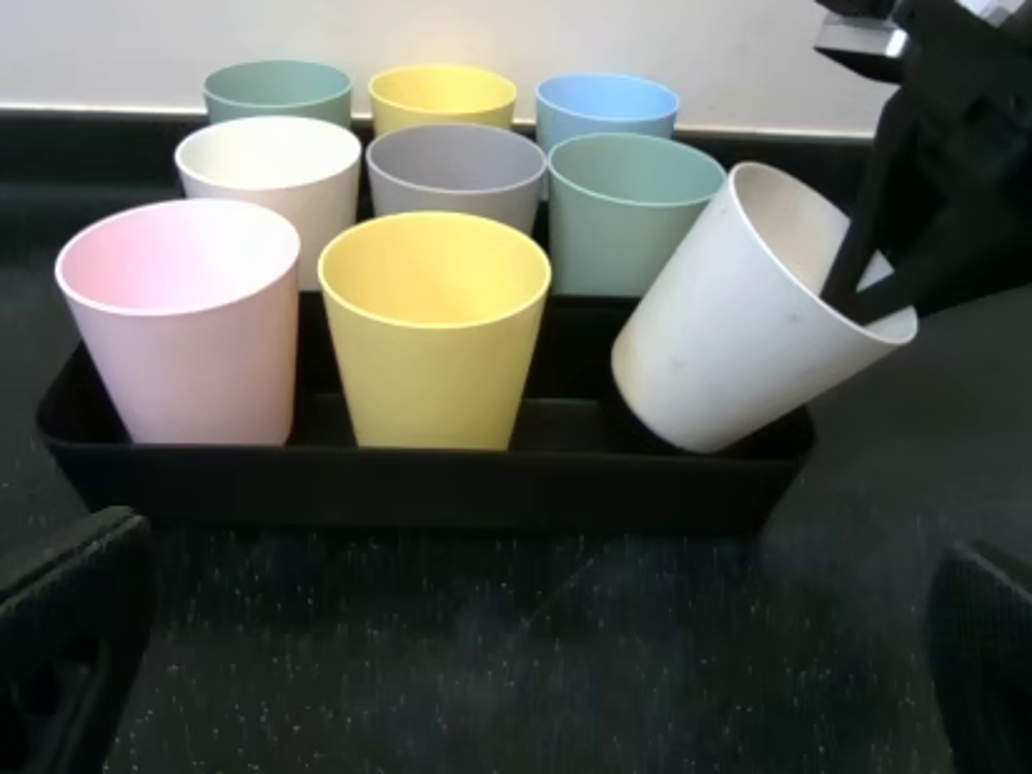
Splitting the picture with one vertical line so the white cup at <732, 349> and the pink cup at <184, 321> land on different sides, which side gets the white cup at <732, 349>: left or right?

right

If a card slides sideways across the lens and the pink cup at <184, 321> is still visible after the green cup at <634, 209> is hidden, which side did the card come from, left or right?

right

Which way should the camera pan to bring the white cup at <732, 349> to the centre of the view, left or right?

right

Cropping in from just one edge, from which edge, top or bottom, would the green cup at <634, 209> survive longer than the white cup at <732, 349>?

bottom

